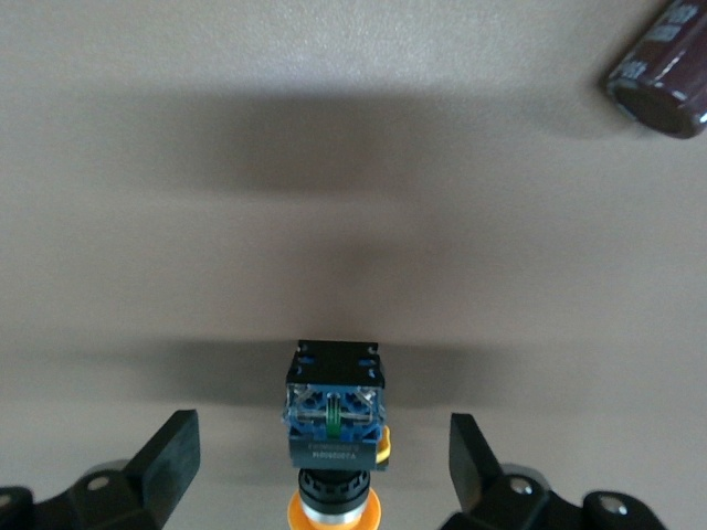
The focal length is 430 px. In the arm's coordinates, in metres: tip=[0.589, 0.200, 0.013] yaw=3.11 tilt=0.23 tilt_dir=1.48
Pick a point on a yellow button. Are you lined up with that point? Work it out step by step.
Yellow button: at (334, 436)
Where the gripper would land: (328, 422)
Offset right in the picture ≈ 0.003 m
Offset up in the picture ≈ 0.002 m
Picture right, in the arm's axes = (cos(yaw), sin(yaw)) = (cos(3.11), sin(3.11)) = (-1.000, 0.032)
Picture up, in the arm's axes = (-sin(yaw), cos(yaw)) = (-0.032, -1.000)
Move = offset right × picture right + offset up × picture up = 0.003 × (-1.000, 0.032) + 0.002 × (-0.032, -1.000) = (-0.003, -0.002) m
New position = tip + move = (0.589, 0.200) + (-0.003, -0.002) = (0.586, 0.198) m
Distance to move = √((-0.003)² + (-0.002)²) = 0.004 m
Lined up (within 0.02 m)? 0.004 < 0.02, so yes
